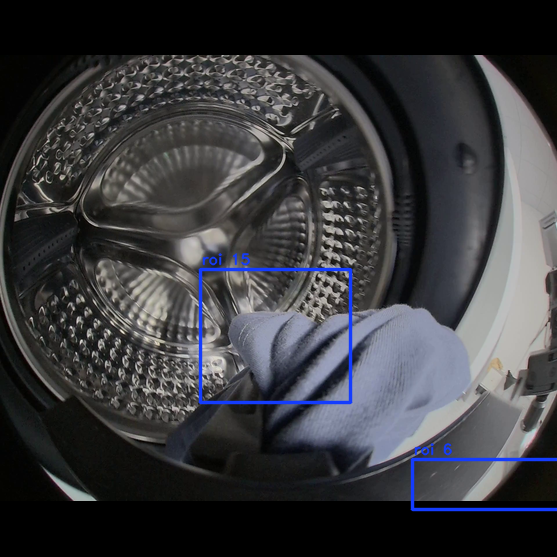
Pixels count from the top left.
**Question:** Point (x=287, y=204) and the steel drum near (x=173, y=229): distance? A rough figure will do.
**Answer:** 22 centimeters

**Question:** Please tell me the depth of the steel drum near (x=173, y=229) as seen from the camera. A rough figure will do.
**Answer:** 21 centimeters

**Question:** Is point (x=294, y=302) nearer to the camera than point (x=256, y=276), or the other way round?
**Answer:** point (x=256, y=276)

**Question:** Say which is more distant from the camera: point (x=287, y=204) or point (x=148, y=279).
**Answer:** point (x=287, y=204)

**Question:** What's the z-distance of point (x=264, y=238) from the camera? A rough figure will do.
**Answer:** 29 centimeters

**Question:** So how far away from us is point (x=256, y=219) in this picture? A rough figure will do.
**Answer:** 26 centimeters

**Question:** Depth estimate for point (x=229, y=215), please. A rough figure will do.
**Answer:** 23 centimeters

